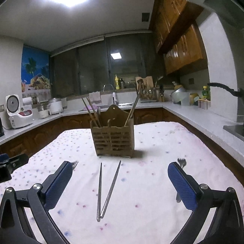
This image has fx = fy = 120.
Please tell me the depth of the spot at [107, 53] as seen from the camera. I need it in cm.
195.7 centimeters
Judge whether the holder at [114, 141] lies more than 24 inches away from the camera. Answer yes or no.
no
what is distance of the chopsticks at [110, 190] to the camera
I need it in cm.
24.9 centimeters
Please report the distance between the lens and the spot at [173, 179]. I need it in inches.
3.6 inches
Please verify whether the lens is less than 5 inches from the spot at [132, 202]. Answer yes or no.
no
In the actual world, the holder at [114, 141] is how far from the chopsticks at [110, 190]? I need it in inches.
7.1 inches
